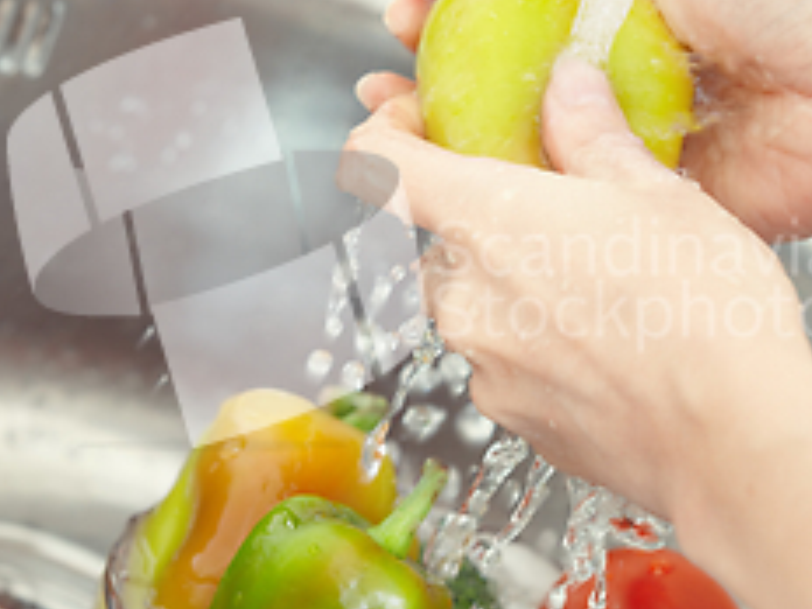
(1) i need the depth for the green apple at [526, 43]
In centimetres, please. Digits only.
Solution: 63.5
